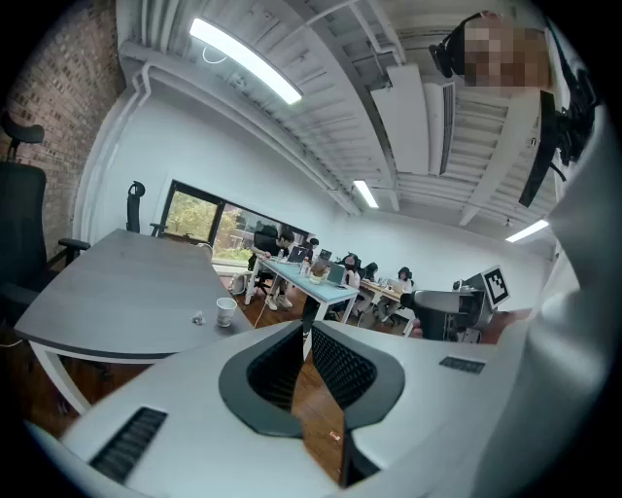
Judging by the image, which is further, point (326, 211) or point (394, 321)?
point (326, 211)

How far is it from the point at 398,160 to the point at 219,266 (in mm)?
3485

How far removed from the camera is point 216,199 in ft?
7.198

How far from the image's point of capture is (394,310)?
2.634 metres

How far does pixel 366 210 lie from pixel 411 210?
1288 millimetres

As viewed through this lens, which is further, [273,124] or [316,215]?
[316,215]

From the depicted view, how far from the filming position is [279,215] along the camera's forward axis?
3173mm

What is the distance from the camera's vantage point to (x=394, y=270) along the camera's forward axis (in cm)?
345.8

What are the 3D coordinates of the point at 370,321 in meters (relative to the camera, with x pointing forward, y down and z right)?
(2.623, 1.509, 1.275)

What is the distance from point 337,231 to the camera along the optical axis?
15.279 feet

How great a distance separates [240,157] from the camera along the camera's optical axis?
2143mm

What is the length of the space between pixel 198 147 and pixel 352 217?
418.3cm

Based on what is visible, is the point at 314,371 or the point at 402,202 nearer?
the point at 314,371

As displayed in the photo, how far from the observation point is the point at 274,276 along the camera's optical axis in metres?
2.078

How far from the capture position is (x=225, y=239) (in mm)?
2538

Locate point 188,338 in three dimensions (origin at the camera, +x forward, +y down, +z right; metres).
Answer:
(0.315, 0.271, -0.347)

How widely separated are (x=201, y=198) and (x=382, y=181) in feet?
11.853
